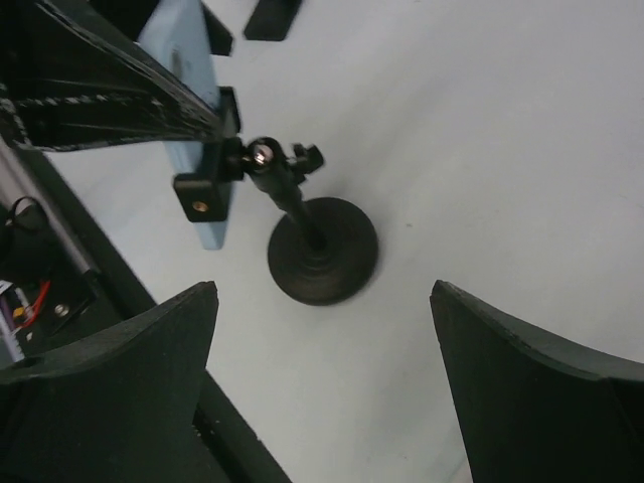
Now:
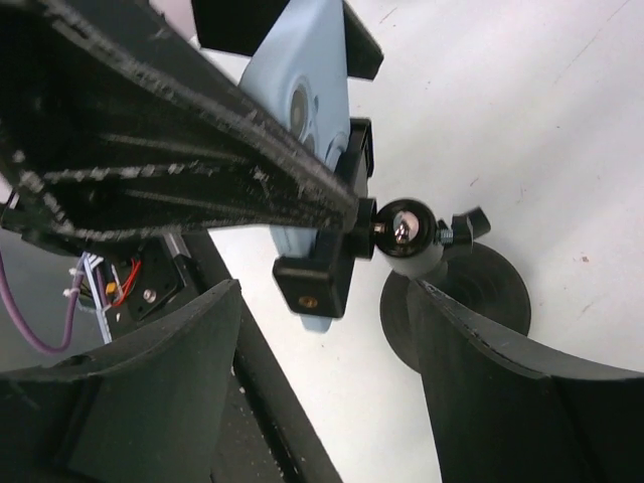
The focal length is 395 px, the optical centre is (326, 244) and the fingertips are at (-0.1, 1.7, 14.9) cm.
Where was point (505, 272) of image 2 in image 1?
[361, 219]
